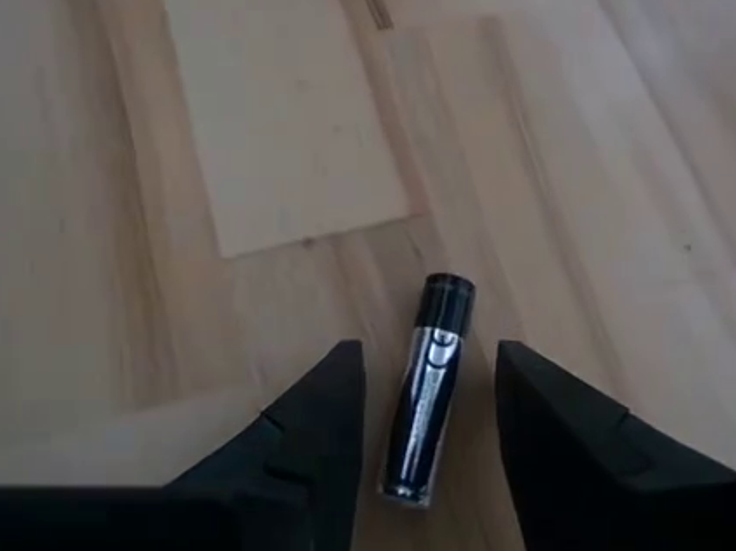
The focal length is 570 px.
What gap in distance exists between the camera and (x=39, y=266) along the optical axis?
0.358 feet

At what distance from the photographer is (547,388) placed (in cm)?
8.4

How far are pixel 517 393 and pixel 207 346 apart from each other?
57 mm

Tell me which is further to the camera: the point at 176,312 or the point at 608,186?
the point at 608,186

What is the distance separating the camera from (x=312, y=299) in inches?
4.49

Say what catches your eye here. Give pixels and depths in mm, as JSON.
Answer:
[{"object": "black battery", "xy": [425, 388], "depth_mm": 105}]

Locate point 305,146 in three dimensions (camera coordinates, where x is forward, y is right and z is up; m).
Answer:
(0.125, -0.014, 0.028)

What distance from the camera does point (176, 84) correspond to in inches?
4.99

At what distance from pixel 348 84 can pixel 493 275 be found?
5.6cm

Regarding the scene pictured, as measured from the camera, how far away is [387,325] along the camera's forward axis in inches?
4.50

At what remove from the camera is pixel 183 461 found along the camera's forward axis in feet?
0.33

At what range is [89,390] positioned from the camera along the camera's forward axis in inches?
4.05

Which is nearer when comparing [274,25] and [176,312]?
[176,312]

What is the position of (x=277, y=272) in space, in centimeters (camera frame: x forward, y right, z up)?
(11.5, -1.8, 0.1)

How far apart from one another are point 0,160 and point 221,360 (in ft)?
0.21

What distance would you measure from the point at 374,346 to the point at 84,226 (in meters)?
0.06

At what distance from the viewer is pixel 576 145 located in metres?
0.14
